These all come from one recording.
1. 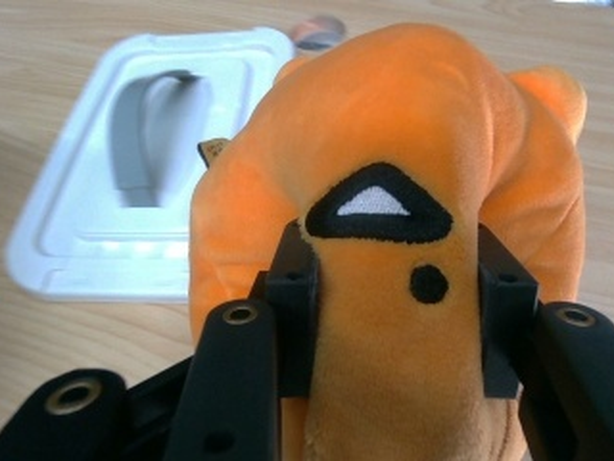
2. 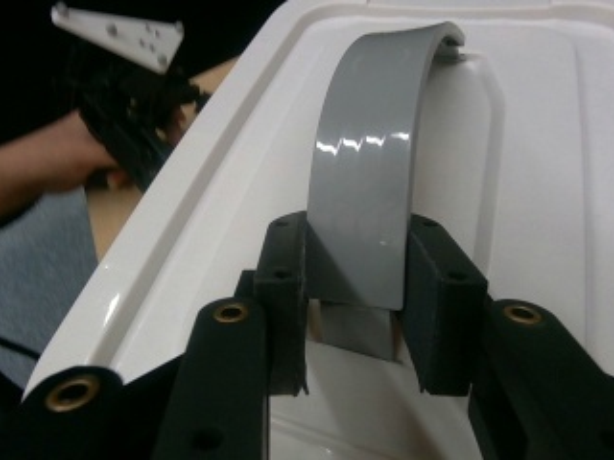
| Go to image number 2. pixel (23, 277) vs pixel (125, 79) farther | pixel (23, 277) |
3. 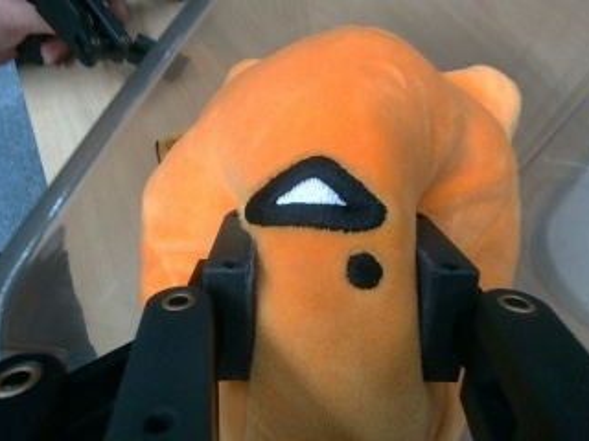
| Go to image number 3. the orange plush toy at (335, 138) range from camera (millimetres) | 83 |
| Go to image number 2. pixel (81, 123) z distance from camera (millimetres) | 332 |
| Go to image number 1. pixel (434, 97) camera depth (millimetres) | 86 |
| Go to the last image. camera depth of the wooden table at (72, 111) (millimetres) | 305 |
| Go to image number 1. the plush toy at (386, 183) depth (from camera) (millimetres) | 81 |
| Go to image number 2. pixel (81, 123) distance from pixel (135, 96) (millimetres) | 55 |
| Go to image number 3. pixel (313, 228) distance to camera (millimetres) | 80 |
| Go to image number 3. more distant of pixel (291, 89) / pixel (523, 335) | pixel (291, 89) |
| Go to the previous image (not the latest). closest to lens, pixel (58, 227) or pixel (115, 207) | pixel (115, 207) |
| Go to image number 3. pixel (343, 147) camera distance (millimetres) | 82 |
